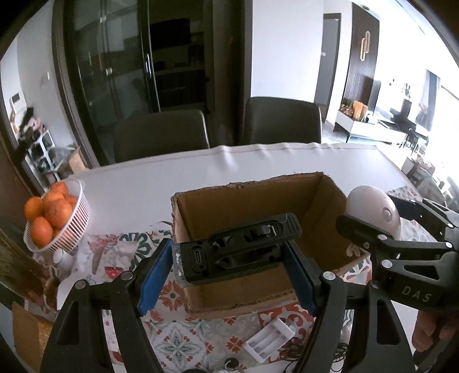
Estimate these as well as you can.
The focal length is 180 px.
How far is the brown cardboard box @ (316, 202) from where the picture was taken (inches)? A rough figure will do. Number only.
11
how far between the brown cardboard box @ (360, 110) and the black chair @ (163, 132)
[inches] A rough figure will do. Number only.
103
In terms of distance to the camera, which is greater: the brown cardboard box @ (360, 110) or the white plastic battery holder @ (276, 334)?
brown cardboard box
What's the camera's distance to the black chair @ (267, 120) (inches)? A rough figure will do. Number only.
28
